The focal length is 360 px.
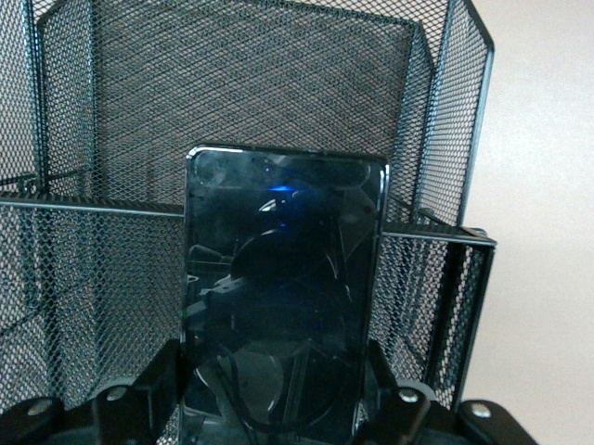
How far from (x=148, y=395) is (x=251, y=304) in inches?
1.78

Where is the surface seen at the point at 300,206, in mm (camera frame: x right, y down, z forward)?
(0, -7, 133)

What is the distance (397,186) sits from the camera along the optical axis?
0.27m

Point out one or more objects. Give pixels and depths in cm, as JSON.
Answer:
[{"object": "long black phone", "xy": [283, 279], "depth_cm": 13.6}]

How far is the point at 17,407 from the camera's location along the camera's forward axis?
10.4cm

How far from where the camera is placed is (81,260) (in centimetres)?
27.0

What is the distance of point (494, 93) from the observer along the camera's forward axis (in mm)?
287

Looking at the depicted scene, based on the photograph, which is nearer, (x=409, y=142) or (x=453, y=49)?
(x=453, y=49)

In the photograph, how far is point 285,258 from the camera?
13.5 centimetres

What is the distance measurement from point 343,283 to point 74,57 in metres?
0.24

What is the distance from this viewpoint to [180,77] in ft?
0.88

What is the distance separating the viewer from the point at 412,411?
102mm

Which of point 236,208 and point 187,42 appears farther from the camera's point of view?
point 187,42

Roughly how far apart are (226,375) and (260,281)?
41 millimetres

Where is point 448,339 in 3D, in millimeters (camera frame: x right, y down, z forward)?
(76, 59, 181)

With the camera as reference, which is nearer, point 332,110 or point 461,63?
point 461,63

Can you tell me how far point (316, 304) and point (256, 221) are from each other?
0.04 meters

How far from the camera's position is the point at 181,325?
0.462 feet
